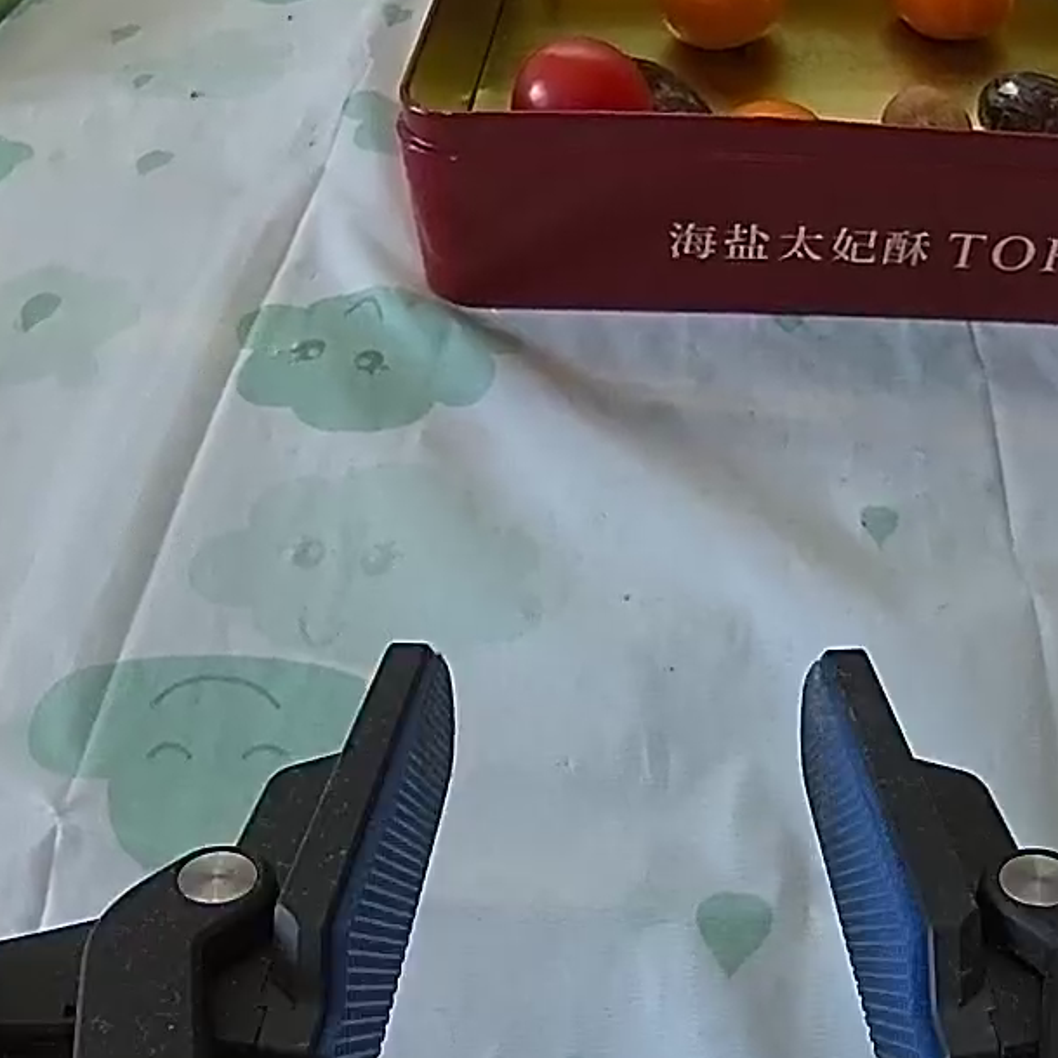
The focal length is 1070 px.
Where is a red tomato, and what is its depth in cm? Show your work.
Position in the image: (562, 79)
Edges: (516, 73), (641, 73)
Span in the image = 641 − 516 = 125 px
Actual span ≈ 2.8 cm
Distance from the camera = focal length × actual span ÷ span in the image = 1070 × 2.8 ÷ 125 = 24.0 cm
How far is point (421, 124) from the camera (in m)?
0.21
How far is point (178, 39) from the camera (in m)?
0.35
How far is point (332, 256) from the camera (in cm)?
26.0
